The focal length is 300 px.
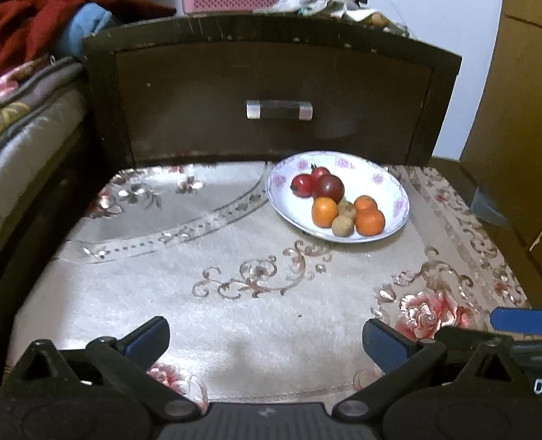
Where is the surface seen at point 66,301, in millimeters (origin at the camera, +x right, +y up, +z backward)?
(-209, -77, -241)

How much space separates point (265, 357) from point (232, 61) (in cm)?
35.0

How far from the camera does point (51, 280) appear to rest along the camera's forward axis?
0.815 ft

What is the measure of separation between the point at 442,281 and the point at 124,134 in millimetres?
476

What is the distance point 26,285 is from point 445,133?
1.11m

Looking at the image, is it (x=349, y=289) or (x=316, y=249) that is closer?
(x=349, y=289)

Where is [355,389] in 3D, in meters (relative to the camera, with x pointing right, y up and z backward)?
(0.071, -0.139, -0.210)

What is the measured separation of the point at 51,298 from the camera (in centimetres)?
23.4

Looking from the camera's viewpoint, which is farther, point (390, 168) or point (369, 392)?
point (390, 168)

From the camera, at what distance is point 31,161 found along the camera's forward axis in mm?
253

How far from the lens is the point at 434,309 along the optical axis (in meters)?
0.27

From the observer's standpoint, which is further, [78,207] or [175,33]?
[78,207]

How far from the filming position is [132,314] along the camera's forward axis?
0.819 feet

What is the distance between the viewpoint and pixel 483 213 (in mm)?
785

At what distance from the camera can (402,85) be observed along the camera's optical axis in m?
0.38

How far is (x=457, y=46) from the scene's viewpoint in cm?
65.5

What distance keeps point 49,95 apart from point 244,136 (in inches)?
11.40
